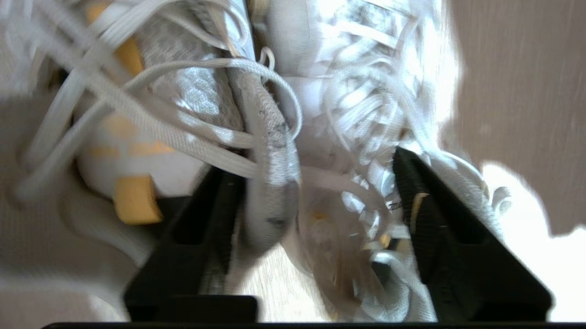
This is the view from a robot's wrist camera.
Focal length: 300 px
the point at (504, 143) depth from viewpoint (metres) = 0.261
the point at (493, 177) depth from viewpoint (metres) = 0.272
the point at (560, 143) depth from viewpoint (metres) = 0.274
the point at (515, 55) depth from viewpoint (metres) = 0.234
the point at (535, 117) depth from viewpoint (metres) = 0.258
